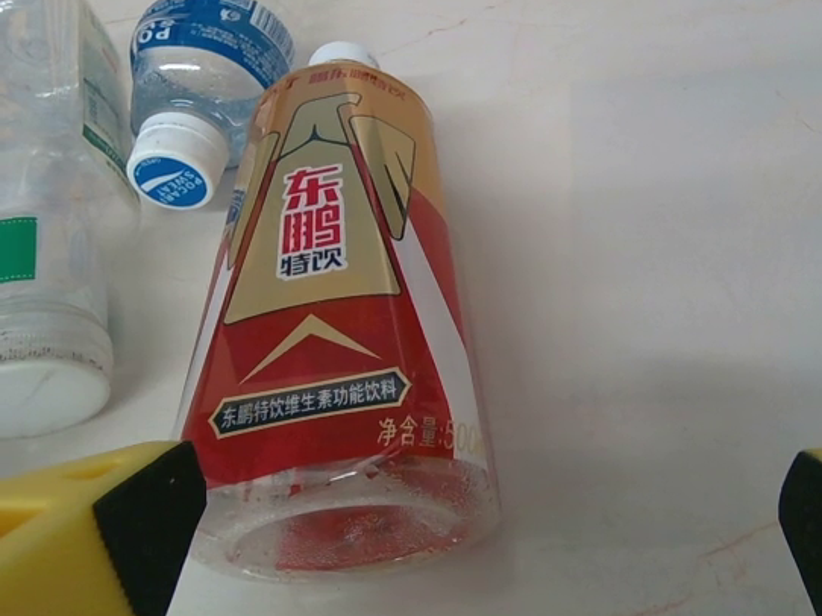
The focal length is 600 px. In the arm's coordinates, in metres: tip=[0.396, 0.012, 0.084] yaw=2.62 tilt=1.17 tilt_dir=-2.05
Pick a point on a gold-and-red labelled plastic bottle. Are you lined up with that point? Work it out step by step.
Gold-and-red labelled plastic bottle: at (331, 407)
Where the gripper would land, going straight down: (518, 582)
Gap right in the picture ≈ -0.031 m
Gap up in the picture ≈ 0.017 m
Picture right, in the arm's axes = (cos(yaw), sin(yaw)) = (cos(2.62), sin(2.62)) = (-0.867, 0.498)
Picture up, in the arm's axes = (-sin(yaw), cos(yaw)) = (-0.498, -0.867)
Move = gap right * picture right + gap up * picture up = -0.031 * (-0.867, 0.498) + 0.017 * (-0.498, -0.867) = (0.018, -0.030) m
New position = tip + move = (0.396, 0.012) + (0.018, -0.030) = (0.414, -0.018) m
Distance to move = sqrt(0.018^2 + (-0.030)^2) = 0.035 m
Lined up (within 0.02 m)? 0.035 >= 0.02, so no
